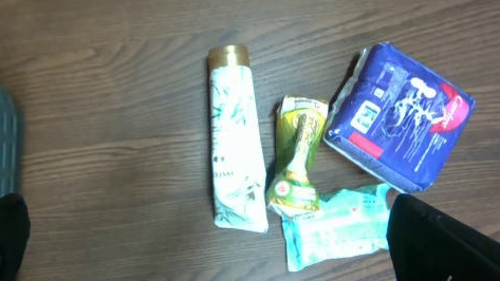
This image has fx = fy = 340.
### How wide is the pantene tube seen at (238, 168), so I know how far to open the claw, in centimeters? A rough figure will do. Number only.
5

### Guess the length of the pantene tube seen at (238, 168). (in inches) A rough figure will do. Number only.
8

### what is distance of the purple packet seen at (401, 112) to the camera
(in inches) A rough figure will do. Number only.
15

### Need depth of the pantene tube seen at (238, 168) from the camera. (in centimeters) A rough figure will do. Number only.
38

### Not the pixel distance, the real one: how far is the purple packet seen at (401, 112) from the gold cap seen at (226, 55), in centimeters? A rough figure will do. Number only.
20

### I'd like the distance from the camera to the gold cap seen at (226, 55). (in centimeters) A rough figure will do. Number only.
40

